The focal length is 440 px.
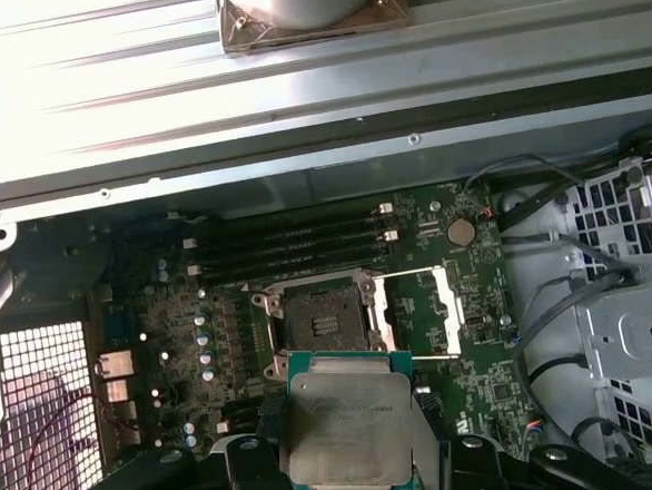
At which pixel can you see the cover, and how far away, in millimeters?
(421, 305), 334 millimeters

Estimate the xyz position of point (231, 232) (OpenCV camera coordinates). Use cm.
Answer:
(-7.3, -1.0, 34.0)

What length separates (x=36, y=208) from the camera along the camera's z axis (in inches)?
7.58

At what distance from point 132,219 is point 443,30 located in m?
0.293

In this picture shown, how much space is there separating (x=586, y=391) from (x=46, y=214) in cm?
38.1

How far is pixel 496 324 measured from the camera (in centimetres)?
33.2

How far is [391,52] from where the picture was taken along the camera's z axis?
1.217ft

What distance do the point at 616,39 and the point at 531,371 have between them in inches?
11.03

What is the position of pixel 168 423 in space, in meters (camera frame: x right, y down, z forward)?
(-0.117, 0.133, 0.327)

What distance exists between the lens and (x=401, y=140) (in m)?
0.192

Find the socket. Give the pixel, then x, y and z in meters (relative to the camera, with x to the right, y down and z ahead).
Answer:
(317, 310), at (-0.006, 0.049, 0.332)

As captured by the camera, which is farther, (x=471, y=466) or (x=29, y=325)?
(x=29, y=325)

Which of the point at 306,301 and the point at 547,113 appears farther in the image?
the point at 306,301

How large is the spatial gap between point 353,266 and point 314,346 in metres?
0.067

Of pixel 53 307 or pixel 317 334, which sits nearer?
pixel 53 307

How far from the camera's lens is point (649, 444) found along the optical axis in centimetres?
30.2

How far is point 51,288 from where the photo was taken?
9.80 inches

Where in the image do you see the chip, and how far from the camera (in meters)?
(347, 427), 0.157 meters

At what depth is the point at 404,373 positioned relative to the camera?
0.544 ft

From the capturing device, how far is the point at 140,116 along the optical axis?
14.58 inches
